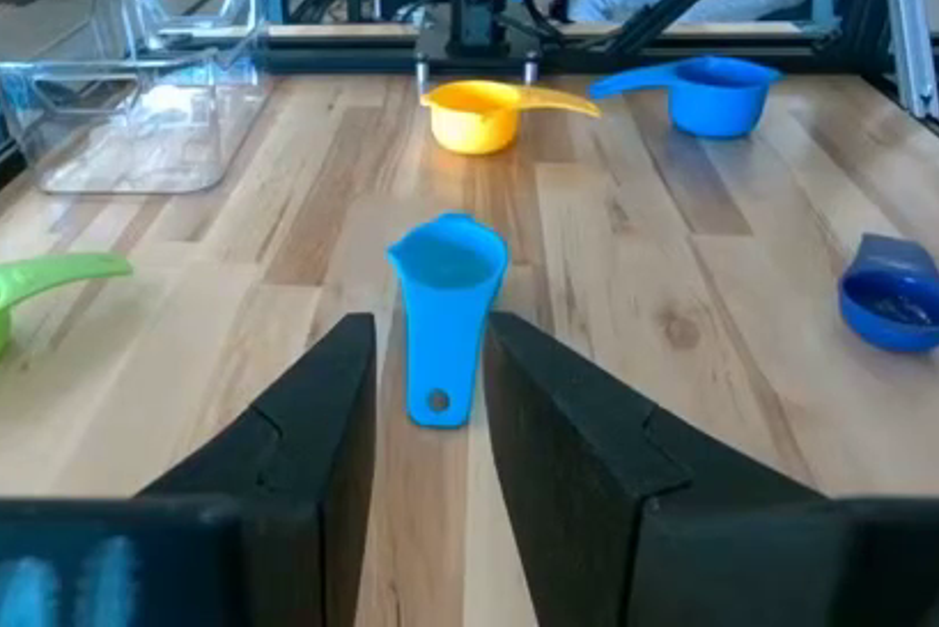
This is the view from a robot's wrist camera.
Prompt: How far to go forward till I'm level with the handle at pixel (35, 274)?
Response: Around 0.276 meters forward.

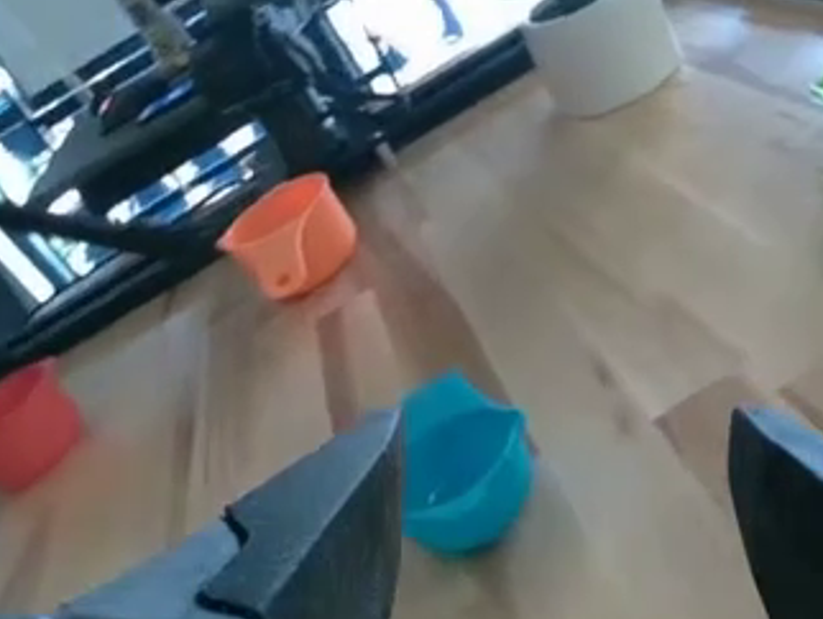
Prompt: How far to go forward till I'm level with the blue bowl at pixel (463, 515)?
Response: Around 0.147 meters forward.

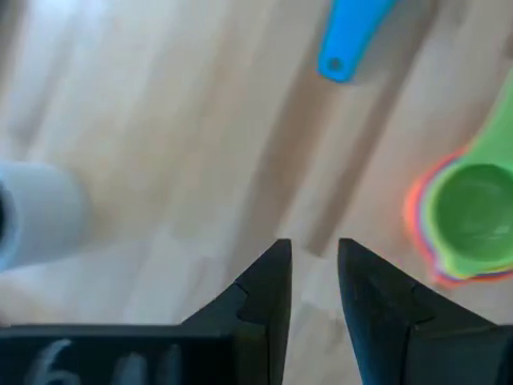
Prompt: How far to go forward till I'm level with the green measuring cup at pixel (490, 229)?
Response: Around 0.109 meters forward.

